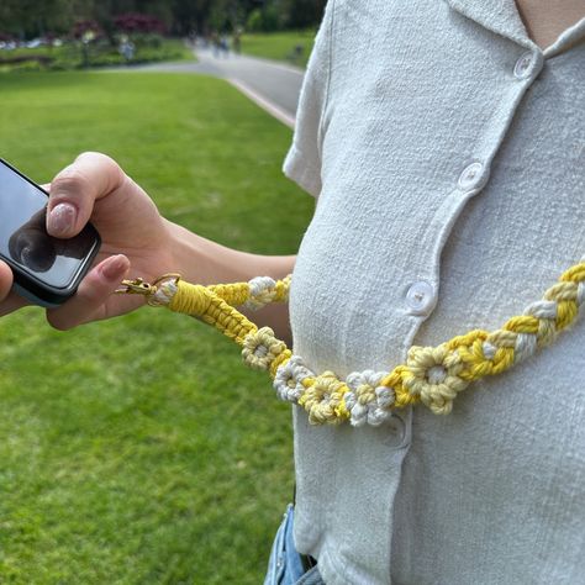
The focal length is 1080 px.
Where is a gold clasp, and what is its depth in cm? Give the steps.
Position in the image: (146, 286)
Opposite edges: (116, 293), (179, 279)
Span in pixels = √((179 − 116)² + (293 − 279)²) = 65 px
Actual span ≈ 3.6 cm
Distance from the camera = focal length × actual span ÷ span in pixels = 1080 × 3.6 ÷ 65 = 59.8 cm
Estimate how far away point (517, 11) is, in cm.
58.7
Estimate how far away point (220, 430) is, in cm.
81.4
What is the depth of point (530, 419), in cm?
57.6
